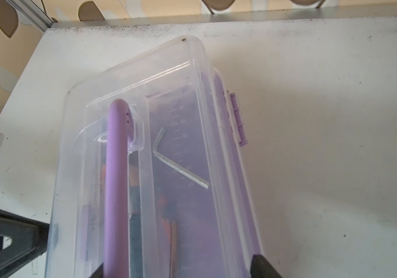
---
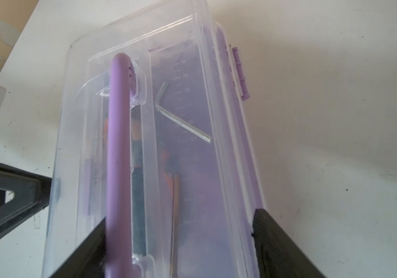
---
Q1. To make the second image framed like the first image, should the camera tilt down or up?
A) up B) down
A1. A)

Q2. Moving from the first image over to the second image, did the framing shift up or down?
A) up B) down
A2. B)

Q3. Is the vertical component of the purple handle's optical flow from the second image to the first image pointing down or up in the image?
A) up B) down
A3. B)

